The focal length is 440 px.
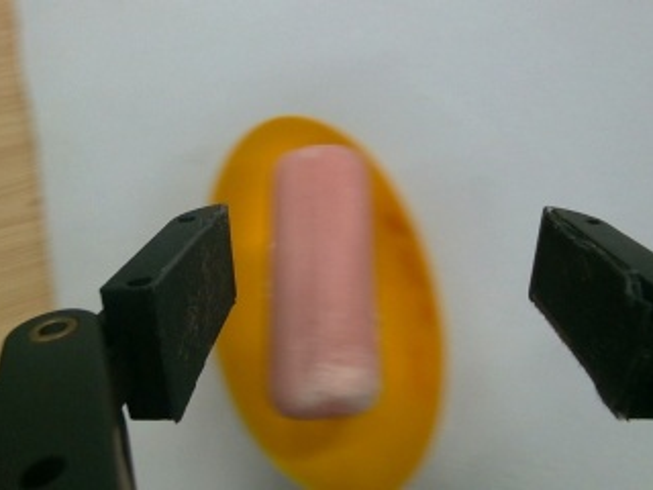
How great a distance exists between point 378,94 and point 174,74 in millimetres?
106

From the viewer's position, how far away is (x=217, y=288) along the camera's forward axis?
10.1 cm

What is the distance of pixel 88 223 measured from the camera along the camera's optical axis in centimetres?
20.3

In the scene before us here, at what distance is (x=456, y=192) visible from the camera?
0.693 ft

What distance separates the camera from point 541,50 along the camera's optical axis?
0.796 ft

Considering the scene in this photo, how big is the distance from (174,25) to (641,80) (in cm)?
26.1

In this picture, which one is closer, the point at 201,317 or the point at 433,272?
the point at 201,317

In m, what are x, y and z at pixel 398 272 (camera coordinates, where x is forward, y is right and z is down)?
(0.158, 0.026, 0.010)

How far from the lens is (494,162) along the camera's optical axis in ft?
0.713

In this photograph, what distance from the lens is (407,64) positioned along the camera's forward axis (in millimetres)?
239

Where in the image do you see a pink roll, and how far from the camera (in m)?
(325,278), 0.134 m

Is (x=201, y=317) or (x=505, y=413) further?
(x=505, y=413)

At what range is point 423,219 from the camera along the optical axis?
8.12 inches

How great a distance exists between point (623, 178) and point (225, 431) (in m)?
0.221

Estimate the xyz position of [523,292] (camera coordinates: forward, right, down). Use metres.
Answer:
(0.194, 0.089, 0.022)

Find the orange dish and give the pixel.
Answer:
[413,337]

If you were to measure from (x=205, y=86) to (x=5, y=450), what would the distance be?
20.8cm

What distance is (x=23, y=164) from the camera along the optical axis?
21.4cm

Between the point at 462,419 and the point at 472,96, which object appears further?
the point at 472,96
